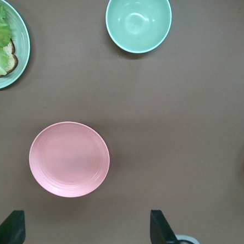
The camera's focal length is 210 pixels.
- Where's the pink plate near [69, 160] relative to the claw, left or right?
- left
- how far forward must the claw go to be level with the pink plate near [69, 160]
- 38.1 centimeters
